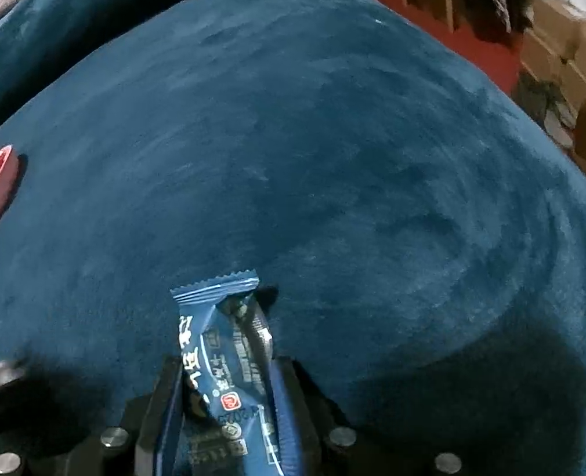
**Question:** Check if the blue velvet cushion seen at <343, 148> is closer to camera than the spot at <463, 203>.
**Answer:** no

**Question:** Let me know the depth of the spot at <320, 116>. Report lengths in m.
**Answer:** About 0.181 meters from the camera.

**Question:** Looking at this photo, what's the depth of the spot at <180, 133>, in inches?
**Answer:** Approximately 8.6 inches.

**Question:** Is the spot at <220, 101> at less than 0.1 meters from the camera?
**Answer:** no

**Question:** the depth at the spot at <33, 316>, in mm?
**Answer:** Estimated at 164 millimeters.

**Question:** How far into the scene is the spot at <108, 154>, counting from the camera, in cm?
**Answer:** Looks like 23.8 centimeters.

